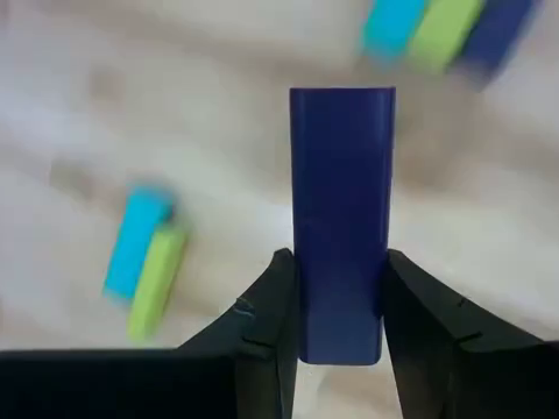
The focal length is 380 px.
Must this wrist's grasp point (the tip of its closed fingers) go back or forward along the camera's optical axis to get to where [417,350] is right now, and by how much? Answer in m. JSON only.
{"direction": "back", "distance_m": 0.034}

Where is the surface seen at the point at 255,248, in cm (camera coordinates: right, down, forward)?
(-1.5, 2.5, 24.4)

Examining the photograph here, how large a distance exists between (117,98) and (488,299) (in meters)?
0.26

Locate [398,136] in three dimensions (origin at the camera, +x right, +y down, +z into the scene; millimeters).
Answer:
(69, -42, 212)

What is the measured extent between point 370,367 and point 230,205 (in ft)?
0.46

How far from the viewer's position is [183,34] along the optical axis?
22.4 cm

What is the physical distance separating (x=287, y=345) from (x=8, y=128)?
272mm

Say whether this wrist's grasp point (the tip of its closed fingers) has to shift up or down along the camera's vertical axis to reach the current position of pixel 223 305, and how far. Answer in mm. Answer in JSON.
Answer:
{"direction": "down", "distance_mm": 46}

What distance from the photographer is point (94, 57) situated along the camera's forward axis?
0.24 metres

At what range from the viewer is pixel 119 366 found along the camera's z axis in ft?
0.12

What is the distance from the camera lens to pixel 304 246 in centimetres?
9.4

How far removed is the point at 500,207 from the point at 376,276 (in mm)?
155

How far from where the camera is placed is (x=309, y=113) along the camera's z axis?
0.276ft

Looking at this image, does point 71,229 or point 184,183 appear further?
point 71,229

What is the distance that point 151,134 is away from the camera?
0.791 ft

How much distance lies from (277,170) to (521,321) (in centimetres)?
17.6

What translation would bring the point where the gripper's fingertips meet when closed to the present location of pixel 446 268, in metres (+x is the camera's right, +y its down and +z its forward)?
(0.082, 0.018, 0.114)

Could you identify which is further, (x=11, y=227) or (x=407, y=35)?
(x=11, y=227)

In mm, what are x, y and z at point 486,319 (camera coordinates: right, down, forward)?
(37, 20, 66)

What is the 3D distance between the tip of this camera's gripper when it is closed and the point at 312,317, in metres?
0.02

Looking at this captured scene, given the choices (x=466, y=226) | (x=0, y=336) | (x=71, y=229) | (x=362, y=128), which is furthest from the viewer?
(x=0, y=336)

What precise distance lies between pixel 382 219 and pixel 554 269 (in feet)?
0.61

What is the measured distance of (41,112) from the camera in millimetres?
252

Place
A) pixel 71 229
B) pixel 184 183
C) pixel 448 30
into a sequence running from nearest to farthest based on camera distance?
pixel 448 30, pixel 184 183, pixel 71 229

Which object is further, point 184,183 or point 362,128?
point 184,183

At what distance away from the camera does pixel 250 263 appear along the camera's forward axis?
0.808 feet

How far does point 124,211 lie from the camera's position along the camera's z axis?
0.26m
